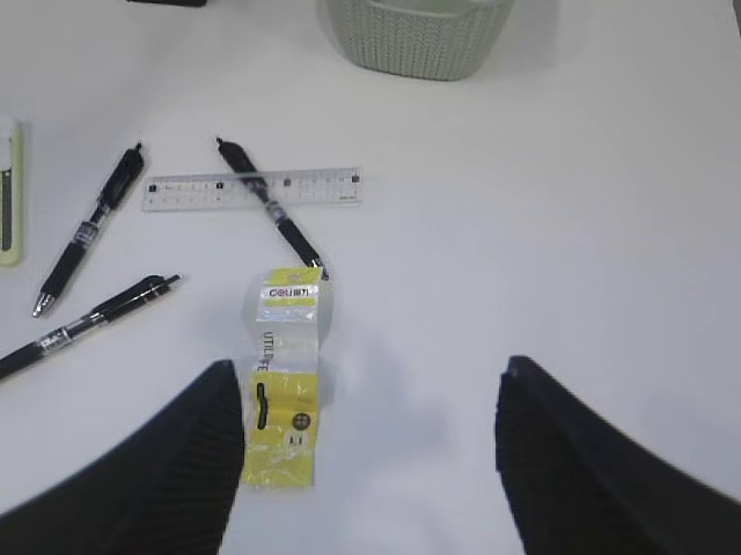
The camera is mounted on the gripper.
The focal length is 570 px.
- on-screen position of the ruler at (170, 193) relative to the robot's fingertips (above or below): Above
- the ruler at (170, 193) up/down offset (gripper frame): 59 millimetres down
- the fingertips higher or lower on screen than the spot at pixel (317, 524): Higher
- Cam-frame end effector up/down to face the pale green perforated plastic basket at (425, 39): Up
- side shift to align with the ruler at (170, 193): 139 millimetres to the left
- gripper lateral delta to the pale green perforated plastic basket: 52 millimetres to the right
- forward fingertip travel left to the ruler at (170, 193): 305 millimetres
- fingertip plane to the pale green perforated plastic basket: 361 millimetres
